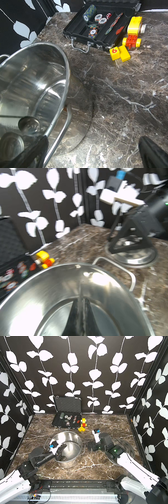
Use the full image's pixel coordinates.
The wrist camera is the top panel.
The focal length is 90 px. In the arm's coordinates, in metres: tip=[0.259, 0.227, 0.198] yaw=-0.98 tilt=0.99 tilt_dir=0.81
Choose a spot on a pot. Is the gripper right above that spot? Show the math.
Pot: at (24, 87)
Where the gripper would land: (114, 140)
Error right in the image ≈ -0.263 m
Error up in the image ≈ 0.140 m
Image right, in the arm's axes = (cos(yaw), sin(yaw)) = (cos(-0.98), sin(-0.98)) = (0.557, -0.830)
Image up, in the arm's axes = (-sin(yaw), cos(yaw)) = (0.830, 0.557)
Move = error right × image right + error up × image up = -0.263 × (0.557, -0.830) + 0.140 × (0.830, 0.557) = (-0.030, 0.296) m
Target = tip + move = (0.259, 0.227) + (-0.030, 0.296) = (0.229, 0.523) m
Distance to move = √((-0.030)² + 0.296²) = 0.298 m
Lined up (within 0.02 m)? 0.298 ≥ 0.02, so no
